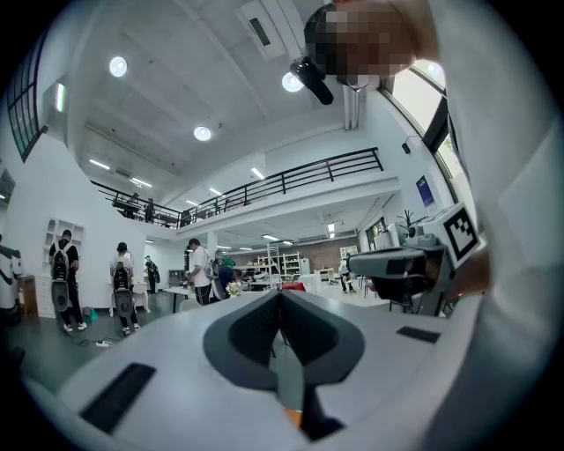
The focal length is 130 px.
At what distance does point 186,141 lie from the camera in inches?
161.02

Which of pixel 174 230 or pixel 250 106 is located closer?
pixel 250 106

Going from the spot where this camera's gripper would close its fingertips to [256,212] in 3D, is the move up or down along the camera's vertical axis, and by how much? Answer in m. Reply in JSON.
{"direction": "up", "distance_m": 0.407}

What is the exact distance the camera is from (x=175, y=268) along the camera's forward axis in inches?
213.28

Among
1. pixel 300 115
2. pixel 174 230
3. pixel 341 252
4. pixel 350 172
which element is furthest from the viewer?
pixel 341 252

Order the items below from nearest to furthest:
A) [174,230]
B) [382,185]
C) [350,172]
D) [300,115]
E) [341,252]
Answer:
[382,185]
[350,172]
[300,115]
[174,230]
[341,252]

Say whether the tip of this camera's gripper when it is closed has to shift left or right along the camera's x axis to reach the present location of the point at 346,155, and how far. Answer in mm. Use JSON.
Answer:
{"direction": "right", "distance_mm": 1764}

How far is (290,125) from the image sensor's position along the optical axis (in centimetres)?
391.7

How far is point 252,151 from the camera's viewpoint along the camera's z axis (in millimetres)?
4312

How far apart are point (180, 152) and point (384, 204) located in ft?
26.166

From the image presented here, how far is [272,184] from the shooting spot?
3.820m

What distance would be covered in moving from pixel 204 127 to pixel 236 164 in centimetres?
181.3

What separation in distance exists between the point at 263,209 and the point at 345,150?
291.3 centimetres

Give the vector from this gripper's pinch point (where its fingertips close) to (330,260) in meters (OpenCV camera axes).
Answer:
(2.890, 1.996, 7.375)

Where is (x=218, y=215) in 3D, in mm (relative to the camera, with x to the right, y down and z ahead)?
(-1944, -327, 3946)

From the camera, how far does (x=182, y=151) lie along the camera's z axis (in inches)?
175.62

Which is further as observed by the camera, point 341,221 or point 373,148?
point 341,221

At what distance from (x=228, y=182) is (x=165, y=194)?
4066mm

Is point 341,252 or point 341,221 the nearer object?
point 341,221

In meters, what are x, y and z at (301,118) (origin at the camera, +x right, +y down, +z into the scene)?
(0.711, -3.683, 3.808)

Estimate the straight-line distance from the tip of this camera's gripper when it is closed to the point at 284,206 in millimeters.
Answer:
3220

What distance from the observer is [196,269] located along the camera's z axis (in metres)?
2.166

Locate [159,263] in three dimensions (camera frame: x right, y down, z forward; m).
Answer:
(-5.539, 1.734, 4.678)

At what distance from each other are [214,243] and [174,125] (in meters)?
4.537

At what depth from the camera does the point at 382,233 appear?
294.9 cm

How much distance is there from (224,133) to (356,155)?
15.195 ft

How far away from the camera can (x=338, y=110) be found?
3406 millimetres
